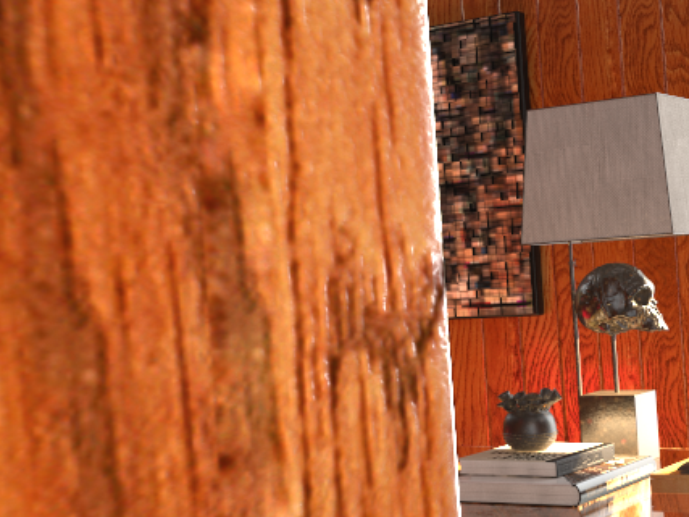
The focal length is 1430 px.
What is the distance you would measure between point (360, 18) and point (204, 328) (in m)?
0.07

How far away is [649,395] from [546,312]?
118 cm

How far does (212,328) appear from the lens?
206 millimetres

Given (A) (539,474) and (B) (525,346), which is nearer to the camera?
(A) (539,474)

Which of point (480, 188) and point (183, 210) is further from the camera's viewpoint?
point (480, 188)

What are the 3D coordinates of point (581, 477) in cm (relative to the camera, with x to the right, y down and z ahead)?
(41, 38, 254)

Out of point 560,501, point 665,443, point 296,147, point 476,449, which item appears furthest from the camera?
point 665,443

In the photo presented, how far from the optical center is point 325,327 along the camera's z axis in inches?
9.1

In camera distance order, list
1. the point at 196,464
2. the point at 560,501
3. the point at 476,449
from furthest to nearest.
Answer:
the point at 476,449 → the point at 560,501 → the point at 196,464

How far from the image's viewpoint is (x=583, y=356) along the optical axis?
162 inches

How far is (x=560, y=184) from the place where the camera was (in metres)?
2.92

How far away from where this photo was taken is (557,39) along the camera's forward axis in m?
4.14

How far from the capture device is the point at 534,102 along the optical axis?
13.7ft

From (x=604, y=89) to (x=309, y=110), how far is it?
3.93 metres

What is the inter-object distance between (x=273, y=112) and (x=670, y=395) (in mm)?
3891

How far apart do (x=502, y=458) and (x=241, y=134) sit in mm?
2458

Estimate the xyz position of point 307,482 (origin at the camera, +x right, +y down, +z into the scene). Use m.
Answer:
(-0.01, 0.04, 0.22)

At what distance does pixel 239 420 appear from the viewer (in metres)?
0.21

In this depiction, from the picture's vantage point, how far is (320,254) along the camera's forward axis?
23cm

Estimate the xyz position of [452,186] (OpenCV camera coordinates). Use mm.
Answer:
(316, -211, 4260)

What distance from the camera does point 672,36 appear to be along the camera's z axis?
3.96 meters

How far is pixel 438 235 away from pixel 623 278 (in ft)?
9.02

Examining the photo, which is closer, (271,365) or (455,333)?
(271,365)
